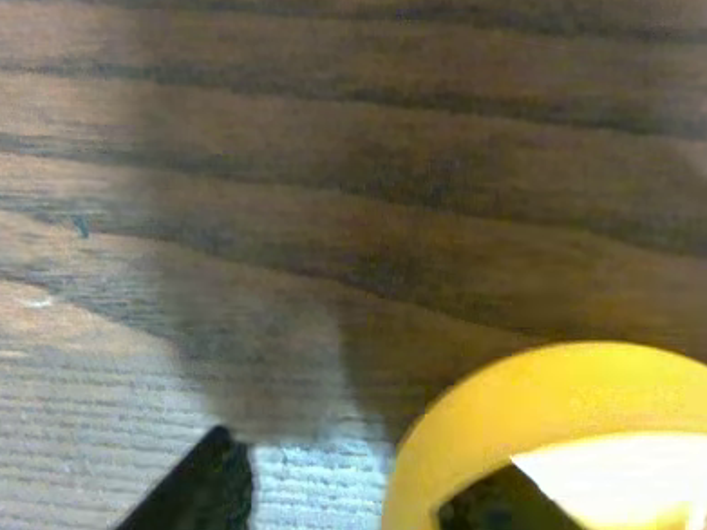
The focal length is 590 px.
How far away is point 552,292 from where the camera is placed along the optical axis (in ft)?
0.294

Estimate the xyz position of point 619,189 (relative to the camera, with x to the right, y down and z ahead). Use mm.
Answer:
(38, -11, 84)

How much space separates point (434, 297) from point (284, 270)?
24mm

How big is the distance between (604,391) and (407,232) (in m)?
0.035

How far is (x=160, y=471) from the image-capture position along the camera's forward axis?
108 mm

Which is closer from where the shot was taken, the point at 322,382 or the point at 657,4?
the point at 657,4

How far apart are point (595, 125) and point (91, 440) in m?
0.100

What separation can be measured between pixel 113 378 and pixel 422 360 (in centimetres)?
5.4

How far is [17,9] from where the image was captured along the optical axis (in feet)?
0.271

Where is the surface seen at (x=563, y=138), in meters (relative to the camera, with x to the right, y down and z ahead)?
(0.029, -0.018, 0.082)

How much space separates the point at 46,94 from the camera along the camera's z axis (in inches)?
3.40

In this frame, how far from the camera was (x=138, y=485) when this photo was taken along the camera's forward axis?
11.0cm

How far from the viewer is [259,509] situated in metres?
0.109

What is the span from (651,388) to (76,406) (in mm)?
94

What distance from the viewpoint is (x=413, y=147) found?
8.4 centimetres

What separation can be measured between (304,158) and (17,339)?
0.200 feet

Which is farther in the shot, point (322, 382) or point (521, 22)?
point (322, 382)

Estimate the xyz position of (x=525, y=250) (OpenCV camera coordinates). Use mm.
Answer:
(25, -2, 88)

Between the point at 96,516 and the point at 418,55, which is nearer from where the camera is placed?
the point at 418,55

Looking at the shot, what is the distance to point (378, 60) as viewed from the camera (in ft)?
0.264

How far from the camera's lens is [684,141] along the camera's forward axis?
0.081 metres
